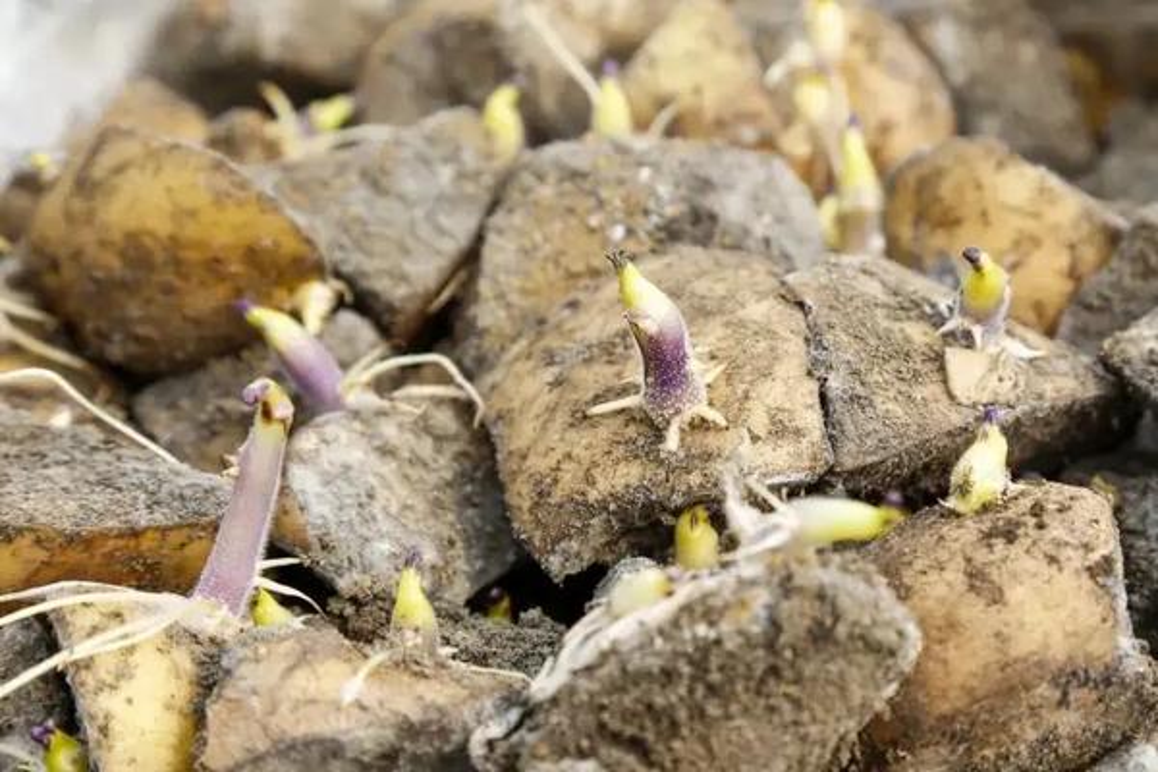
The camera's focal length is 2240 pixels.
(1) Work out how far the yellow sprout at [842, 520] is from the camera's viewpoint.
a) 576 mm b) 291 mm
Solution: b)
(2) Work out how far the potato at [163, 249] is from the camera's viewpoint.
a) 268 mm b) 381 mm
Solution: b)
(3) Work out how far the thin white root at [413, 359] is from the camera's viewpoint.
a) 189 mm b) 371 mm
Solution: b)
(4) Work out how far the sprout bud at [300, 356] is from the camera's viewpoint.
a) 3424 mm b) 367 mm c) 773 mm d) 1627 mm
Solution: b)
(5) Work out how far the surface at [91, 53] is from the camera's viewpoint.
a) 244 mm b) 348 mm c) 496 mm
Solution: c)
